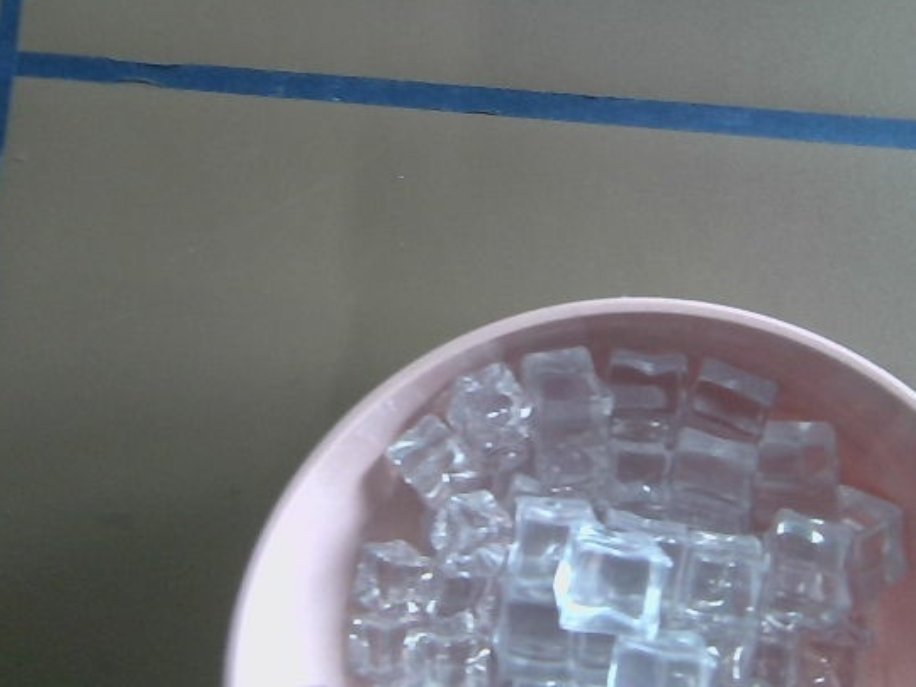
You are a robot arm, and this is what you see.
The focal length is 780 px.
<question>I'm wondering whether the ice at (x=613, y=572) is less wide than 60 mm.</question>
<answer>Yes.</answer>
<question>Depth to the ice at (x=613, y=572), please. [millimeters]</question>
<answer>That's 224 mm.</answer>
